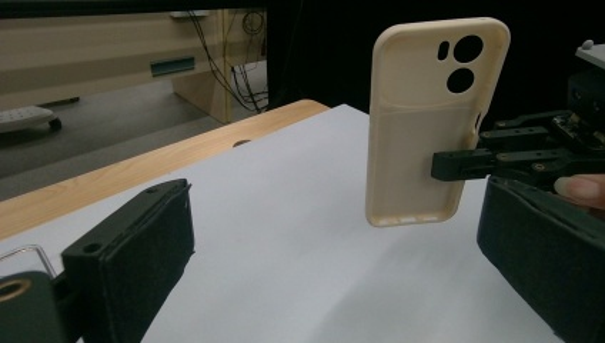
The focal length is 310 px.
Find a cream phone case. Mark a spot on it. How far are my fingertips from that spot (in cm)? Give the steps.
Where the fingertips would meet: at (329, 191), depth ≈ 11.4 cm
Cream phone case: at (437, 60), depth ≈ 20.0 cm
Ahead = object depth - fingertip depth = 20.0 - 11.4 = 8.6 cm
Right of the fingertips ≈ 7.7 cm
Down from the fingertips ≈ -7.9 cm
Total distance = sqrt(ahead^2 + right^2 + down^2) = sqrt(8.6^2 + 7.7^2 + (-7.9)^2) = 14.0 cm
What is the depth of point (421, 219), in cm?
27.8
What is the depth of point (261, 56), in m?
1.804
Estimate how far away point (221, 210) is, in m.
0.378
